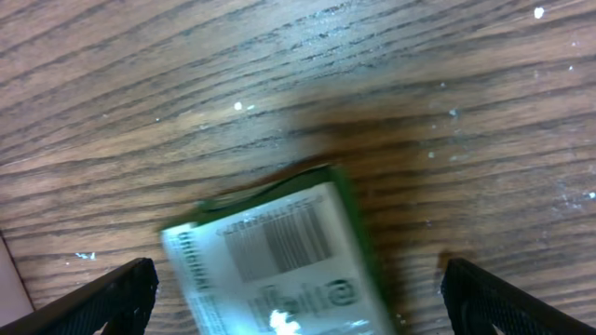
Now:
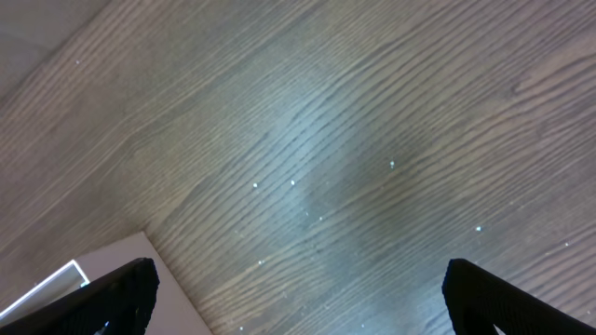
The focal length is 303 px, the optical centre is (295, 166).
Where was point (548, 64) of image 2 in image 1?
out of view
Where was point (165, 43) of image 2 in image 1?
out of view
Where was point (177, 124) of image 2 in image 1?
out of view
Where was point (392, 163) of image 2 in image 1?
out of view
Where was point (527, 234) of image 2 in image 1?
out of view
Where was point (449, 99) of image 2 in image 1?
out of view
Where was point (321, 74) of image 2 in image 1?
out of view
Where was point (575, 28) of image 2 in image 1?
out of view
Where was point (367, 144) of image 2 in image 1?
out of view
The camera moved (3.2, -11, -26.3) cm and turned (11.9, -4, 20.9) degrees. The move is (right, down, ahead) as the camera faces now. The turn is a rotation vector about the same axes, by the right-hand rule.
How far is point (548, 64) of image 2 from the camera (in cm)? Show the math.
Match in image 1: out of view, so can't triangulate
Estimated depth ≈ 31.1 cm
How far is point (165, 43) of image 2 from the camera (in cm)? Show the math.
Match in image 1: out of view, so can't triangulate
Estimated depth ≈ 36.8 cm
